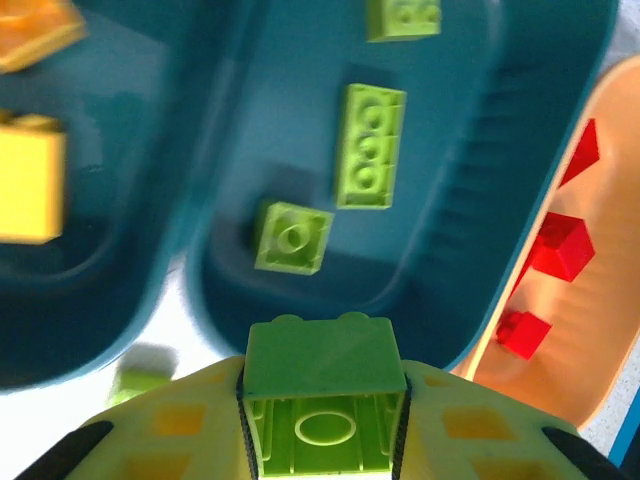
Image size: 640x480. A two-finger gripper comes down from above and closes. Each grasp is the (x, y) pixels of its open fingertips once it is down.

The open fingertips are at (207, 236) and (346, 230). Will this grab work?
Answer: No

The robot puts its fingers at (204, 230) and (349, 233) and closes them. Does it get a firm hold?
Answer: No

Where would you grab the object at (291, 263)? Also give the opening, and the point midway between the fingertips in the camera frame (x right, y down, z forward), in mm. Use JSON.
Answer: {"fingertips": [[231, 224], [328, 238]], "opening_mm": 56, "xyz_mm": [-20, -4, 207]}

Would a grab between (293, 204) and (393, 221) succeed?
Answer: No

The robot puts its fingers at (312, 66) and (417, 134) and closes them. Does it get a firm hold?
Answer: Yes

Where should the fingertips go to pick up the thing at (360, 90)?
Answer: [[318, 144], [401, 152]]

